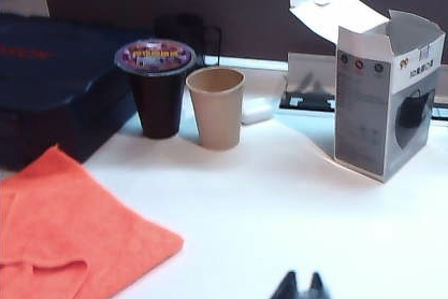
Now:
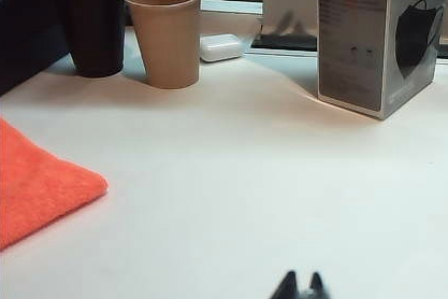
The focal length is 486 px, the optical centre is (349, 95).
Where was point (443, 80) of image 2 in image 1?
[435, 142]
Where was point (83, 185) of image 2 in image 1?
[167, 242]
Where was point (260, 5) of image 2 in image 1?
[286, 65]
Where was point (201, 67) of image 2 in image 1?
[241, 129]
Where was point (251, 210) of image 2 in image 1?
[287, 261]
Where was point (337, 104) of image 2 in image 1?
[349, 167]
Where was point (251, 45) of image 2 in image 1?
[279, 105]
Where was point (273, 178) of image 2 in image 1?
[301, 234]
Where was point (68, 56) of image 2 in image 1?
[135, 117]
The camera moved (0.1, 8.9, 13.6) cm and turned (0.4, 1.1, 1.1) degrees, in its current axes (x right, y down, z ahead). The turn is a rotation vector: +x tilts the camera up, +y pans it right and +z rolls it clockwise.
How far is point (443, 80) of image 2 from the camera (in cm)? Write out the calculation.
Match in image 1: (435, 142)
Lens distortion: small
Corrected for the turn = (435, 142) rotated by (-0.4, -1.1, -1.1) degrees = (426, 144)
Disparity in y = 144 − 80 = 64 px
Pixels from centre = 144 − 95 = 49 px
Depth = (focal length × move down − pixels from centre × move ahead) ÷ disparity = (486 × 8.9 − 49 × 13.6) ÷ 64 = (4325.4 − 666.4) ÷ 64 = 3659 ÷ 64 = 57.2 cm
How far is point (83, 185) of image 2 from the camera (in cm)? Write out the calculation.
Match in image 1: (167, 242)
Lens distortion: small
Corrected for the turn = (167, 242) rotated by (-0.4, -1.1, -1.1) degrees = (159, 250)
Disparity in x = 159 − 83 = 76 px
Pixels from centre = 159 − 349 = -190 px
Depth = (focal length × move right − pixels from centre × move ahead) ÷ disparity = (486 × 0.1 − (-190) × 13.6) ÷ 76 = (48.6 − (-2584)) ÷ 76 = 2632.6 ÷ 76 = 34.6 cm
